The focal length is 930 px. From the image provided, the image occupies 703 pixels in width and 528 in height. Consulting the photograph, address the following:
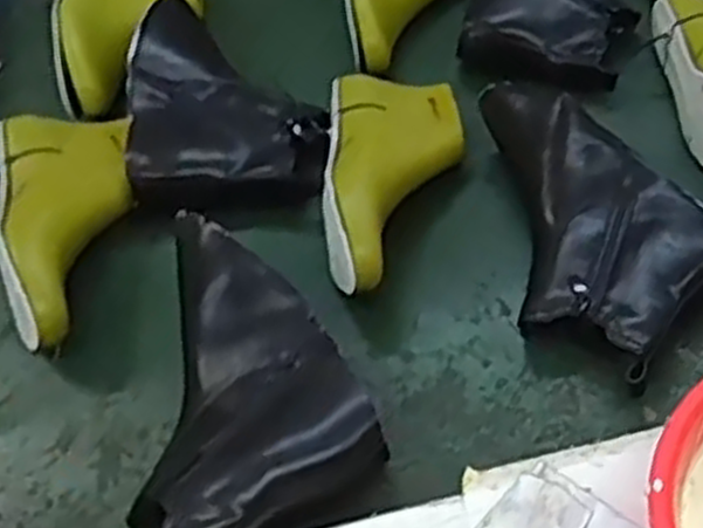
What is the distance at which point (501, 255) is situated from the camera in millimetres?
721

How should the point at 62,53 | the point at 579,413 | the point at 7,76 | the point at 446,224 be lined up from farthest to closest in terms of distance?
1. the point at 7,76
2. the point at 62,53
3. the point at 446,224
4. the point at 579,413

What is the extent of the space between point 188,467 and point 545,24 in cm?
48.3

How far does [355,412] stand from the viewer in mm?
584

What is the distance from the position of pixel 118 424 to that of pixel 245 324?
0.438ft

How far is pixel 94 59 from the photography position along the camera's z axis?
892 millimetres

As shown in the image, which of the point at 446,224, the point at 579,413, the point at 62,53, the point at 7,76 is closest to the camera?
the point at 579,413

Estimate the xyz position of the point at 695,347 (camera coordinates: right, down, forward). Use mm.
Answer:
(240, 59, 618)

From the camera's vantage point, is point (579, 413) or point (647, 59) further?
point (647, 59)

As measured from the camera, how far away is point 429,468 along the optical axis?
0.609m

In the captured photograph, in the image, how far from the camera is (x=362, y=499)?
0.584 metres

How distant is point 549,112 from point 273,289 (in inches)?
9.76

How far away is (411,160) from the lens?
28.54 inches

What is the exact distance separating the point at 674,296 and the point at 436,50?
0.418 meters

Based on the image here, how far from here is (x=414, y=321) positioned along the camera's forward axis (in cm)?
69.7

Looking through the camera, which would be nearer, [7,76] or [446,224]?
[446,224]

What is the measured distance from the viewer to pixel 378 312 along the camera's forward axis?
0.706 metres

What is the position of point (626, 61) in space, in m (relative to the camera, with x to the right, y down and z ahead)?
(0.244, -0.182, 0.798)

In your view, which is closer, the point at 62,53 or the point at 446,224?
the point at 446,224

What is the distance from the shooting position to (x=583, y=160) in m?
0.662

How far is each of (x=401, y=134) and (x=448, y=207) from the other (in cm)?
7.2

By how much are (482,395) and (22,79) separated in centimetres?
65.7

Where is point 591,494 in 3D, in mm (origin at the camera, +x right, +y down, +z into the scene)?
(139, 135, 525)
